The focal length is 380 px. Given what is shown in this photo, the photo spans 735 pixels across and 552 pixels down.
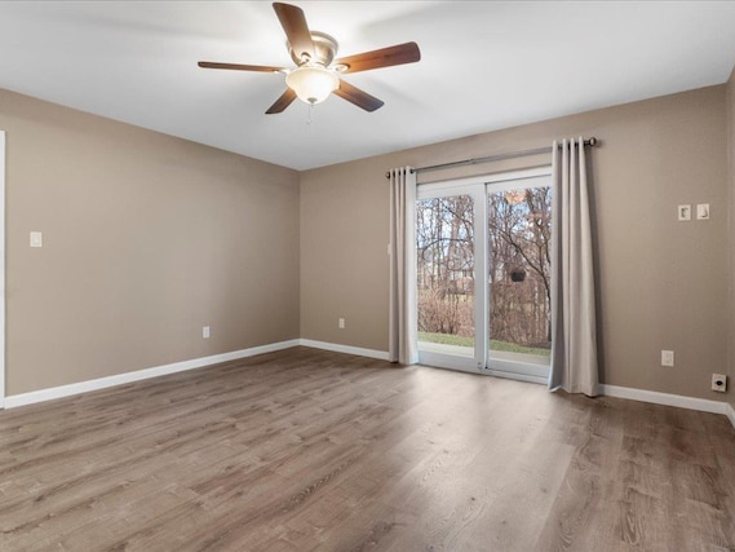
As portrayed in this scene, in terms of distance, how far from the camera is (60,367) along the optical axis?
3.18m

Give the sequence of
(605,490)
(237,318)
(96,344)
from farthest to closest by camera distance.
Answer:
(237,318) > (96,344) > (605,490)

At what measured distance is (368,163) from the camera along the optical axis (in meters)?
4.88

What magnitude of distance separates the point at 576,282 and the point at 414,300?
1.69 metres

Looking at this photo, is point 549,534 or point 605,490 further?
point 605,490

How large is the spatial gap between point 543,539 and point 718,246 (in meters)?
2.76

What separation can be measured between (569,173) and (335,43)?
2390 mm

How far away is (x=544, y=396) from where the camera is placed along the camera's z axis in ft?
11.2

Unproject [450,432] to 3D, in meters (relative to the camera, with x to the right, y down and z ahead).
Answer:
(0.56, 1.08, 2.63)

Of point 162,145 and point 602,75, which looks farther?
point 162,145

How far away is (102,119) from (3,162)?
894 mm

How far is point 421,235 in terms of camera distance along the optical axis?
462 centimetres

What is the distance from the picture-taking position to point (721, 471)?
2.15m

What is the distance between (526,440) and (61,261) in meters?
3.98

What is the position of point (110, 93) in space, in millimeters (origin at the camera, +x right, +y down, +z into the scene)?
(-2094, -1481, 2971)

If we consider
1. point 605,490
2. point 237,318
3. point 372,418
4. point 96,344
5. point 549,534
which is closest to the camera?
point 549,534

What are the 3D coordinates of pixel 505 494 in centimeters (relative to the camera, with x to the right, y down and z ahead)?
(68, 108, 190)

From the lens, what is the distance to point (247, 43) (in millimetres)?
2351

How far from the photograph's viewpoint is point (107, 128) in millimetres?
3471

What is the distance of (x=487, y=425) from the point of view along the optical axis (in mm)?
2746

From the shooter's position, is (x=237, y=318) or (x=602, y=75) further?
(x=237, y=318)

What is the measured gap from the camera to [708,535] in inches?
64.3

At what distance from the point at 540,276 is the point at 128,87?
13.2 feet
